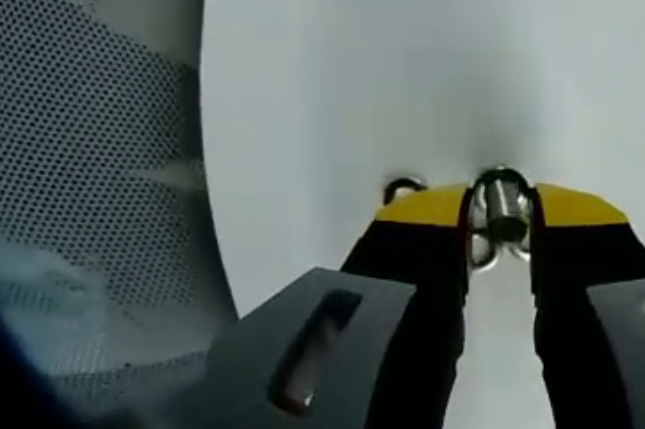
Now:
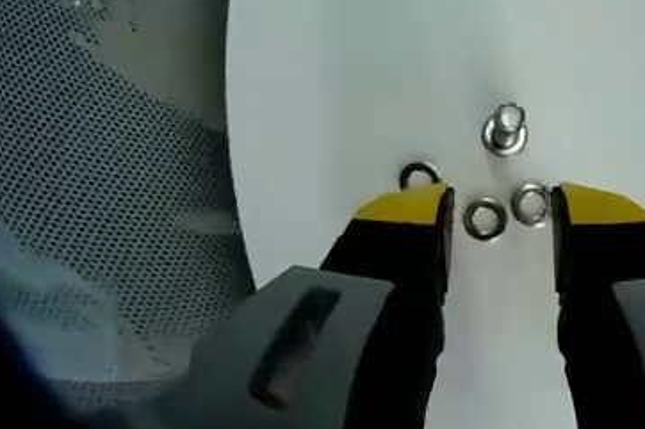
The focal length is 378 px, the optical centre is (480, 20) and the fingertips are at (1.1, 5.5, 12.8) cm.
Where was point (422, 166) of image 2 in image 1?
[407, 181]
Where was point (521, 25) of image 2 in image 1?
[543, 24]
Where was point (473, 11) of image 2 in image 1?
[489, 0]
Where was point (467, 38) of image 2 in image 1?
[479, 31]
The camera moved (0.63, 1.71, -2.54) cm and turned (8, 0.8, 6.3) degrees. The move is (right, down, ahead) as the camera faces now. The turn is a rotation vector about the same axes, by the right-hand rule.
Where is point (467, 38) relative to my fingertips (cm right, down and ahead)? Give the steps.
Match in image 1: (479, 31)
Lens distortion: small
Without the rotation = (479, 31) rotated by (-8, -0.8, -6.3) degrees = (478, 85)
Parallax in y = 85 - 38 = 47 px
Pixels from centre = 85 - 20 = 65 px
Depth = (focal length × move down - pixels from centre × move ahead) / parallax = (378 × 1.71 - 65 × (-2.54)) / 47 = (646.38 - (-165.1)) / 47 = 811.48 / 47 = 17.3 cm
Right of the camera = (x - centre x) × depth / focal length = (467 - 480) × 17.3 / 378 = -0.6 cm
Down from the camera = (y - centre y) × depth / focal length = (38 - 20) × 17.3 / 378 = 0.8 cm
From the fingertips = (right, down, depth) - fingertips = (-0.6, 0.8, 17.3) - (1.1, 5.5, 12.8) = (-1.7, -4.7, 4.5) cm
Would closing now pinch that exact spot? no
